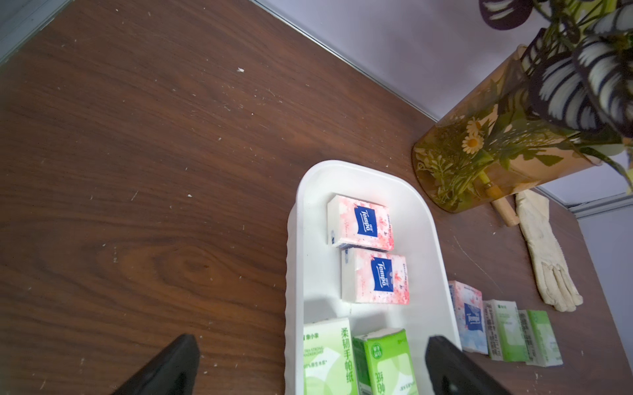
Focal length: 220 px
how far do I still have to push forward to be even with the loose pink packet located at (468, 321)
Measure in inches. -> In the pointing direction, the distance still to close between the jaws and the loose pink packet located at (468, 321) is 5.1 in.
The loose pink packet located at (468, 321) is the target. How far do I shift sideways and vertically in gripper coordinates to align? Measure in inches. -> The sideways and vertical offset from the gripper's axis to the loose pink packet located at (468, 321) is 7.6 in right and 5.9 in down.
